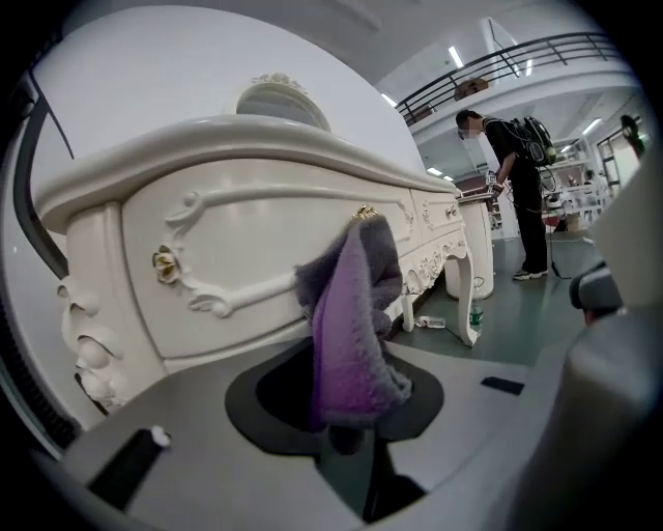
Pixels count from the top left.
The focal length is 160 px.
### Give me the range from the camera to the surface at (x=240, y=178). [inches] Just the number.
3.4

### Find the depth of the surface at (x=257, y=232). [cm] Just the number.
9.3

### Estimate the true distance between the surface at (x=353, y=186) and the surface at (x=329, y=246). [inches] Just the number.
3.4

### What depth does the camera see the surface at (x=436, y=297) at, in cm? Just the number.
113.8

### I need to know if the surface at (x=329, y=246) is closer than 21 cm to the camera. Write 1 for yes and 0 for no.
1

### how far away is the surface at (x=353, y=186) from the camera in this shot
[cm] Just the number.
16.6

